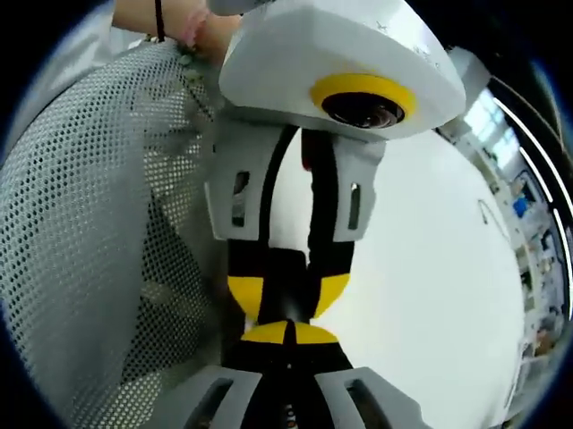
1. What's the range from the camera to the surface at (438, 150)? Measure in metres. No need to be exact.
0.42 metres
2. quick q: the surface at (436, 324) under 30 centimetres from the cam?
Yes
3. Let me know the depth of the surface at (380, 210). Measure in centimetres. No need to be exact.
21 centimetres
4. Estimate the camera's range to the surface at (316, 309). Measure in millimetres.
116 millimetres
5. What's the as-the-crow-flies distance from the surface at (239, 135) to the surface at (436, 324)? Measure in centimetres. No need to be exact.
27 centimetres
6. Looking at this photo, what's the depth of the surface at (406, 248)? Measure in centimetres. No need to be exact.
20 centimetres
